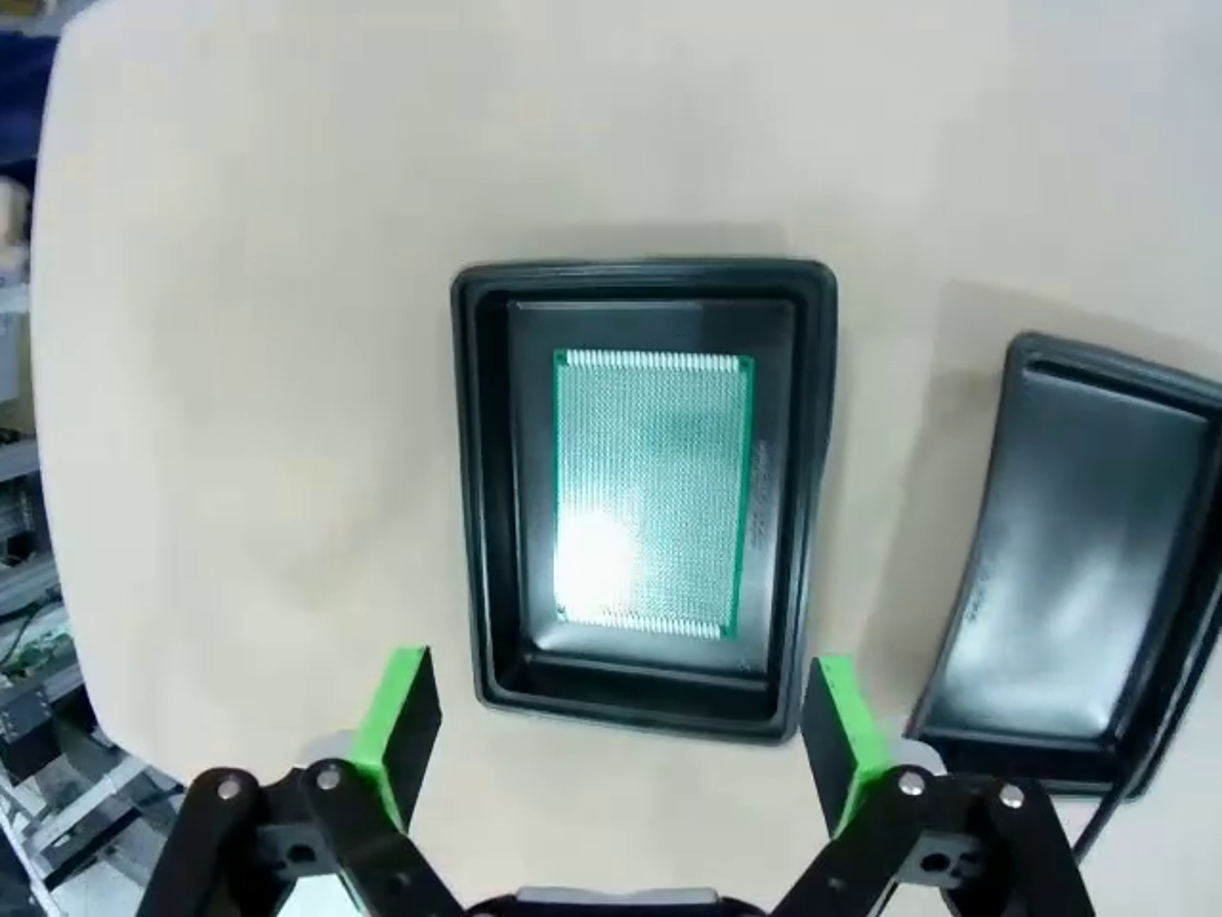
The real width of the shallow black plastic tray at (760, 310) is roughly 133 mm.
From the lens, the shallow black plastic tray at (760, 310) is about 248 mm away.
